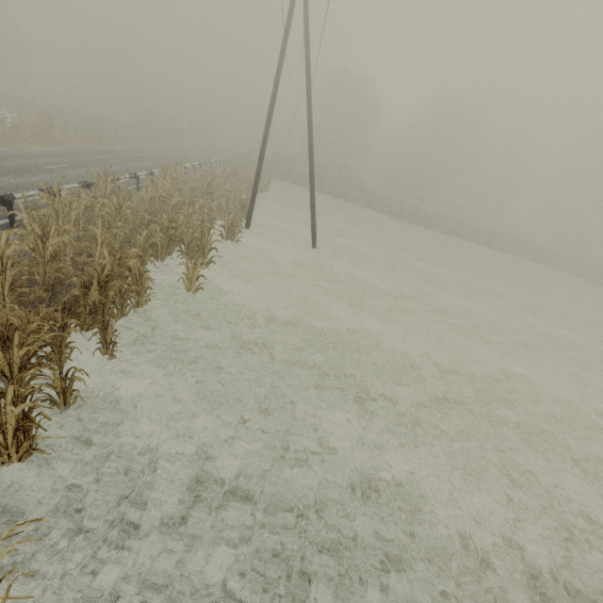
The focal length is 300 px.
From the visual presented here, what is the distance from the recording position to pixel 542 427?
8359 mm

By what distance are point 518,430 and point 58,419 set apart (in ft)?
33.7

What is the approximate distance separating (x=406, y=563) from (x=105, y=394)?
18.8 feet

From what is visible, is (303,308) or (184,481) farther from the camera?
(303,308)

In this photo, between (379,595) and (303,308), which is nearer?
(379,595)

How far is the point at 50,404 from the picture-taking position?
16.7 feet

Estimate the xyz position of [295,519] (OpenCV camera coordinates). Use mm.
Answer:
(-93, 3323, 4594)

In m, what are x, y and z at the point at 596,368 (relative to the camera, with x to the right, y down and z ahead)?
(12.59, 2.87, 12.85)

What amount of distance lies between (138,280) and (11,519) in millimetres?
4823

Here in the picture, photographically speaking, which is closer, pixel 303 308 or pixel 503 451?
pixel 503 451

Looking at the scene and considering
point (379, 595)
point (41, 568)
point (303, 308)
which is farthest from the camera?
point (303, 308)

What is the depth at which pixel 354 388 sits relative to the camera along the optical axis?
7.68 m

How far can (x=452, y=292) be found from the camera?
17.1 meters

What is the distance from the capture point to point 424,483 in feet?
19.0

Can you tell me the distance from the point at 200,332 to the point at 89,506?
4.37m

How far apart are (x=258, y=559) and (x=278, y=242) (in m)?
14.7

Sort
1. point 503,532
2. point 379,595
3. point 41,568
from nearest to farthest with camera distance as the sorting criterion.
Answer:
point 41,568 < point 379,595 < point 503,532

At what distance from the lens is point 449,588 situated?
172 inches

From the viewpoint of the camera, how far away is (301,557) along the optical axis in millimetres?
4191

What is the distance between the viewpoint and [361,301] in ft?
41.5
